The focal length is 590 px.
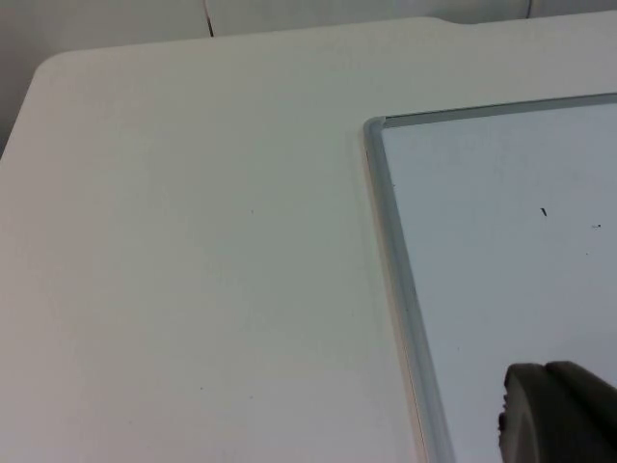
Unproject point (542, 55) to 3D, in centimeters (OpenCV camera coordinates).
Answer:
(25.5, -20.7, 66.2)

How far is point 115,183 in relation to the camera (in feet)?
1.835

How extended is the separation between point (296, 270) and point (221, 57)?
336 millimetres

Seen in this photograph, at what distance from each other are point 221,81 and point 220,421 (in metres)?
0.403

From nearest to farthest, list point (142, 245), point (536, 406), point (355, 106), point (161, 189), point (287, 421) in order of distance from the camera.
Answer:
point (536, 406), point (287, 421), point (142, 245), point (161, 189), point (355, 106)

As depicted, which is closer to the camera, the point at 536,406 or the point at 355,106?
the point at 536,406

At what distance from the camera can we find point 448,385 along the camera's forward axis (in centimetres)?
40.4

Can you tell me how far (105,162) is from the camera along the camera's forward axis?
1.904 ft

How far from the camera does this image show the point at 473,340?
0.425 m

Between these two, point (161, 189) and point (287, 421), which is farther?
point (161, 189)

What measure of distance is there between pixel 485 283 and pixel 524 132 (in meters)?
0.190

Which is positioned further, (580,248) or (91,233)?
(91,233)

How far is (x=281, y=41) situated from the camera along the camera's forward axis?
28.02 inches

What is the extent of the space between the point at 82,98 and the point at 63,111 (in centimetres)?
2.6

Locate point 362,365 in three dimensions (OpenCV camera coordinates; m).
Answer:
(0.036, 0.087, 0.419)

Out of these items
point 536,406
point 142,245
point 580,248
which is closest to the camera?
point 536,406

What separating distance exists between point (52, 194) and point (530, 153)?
444mm

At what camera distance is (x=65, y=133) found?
615mm

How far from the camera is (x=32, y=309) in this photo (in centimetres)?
46.6

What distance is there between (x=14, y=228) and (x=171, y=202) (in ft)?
0.448

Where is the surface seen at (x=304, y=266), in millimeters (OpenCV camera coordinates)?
(-7, 20, 481)

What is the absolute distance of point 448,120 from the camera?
0.591 meters

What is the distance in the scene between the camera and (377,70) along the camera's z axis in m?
0.661
